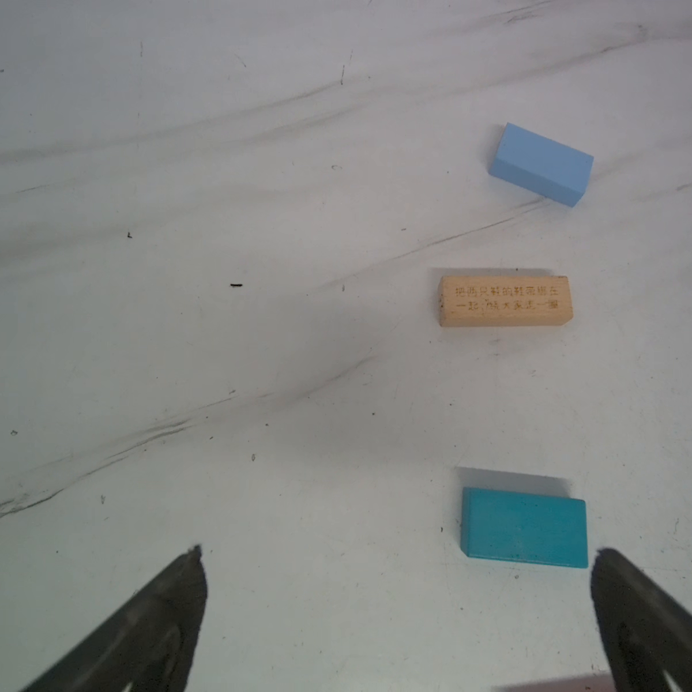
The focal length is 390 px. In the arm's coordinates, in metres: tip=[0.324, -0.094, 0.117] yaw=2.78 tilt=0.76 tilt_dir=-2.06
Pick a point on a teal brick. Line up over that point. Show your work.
Teal brick: at (523, 526)
Where the gripper would land: (354, 515)
Offset right in the image ≈ 0.080 m
Offset up in the image ≈ -0.005 m
Image right, in the arm's axes = (cos(yaw), sin(yaw)) = (cos(2.78), sin(2.78)) = (-0.935, 0.354)
Image up, in the arm's axes = (-sin(yaw), cos(yaw)) = (-0.354, -0.935)
Move = offset right × image right + offset up × image up = 0.080 × (-0.935, 0.354) + (-0.005) × (-0.354, -0.935) = (-0.073, 0.033) m
Goal = tip + move = (0.324, -0.094) + (-0.073, 0.033) = (0.251, -0.061) m
Length of the move = √((-0.073)² + 0.033²) = 0.080 m
Lined up before moving (within 0.02 m)? 0.080 ≥ 0.02, so no
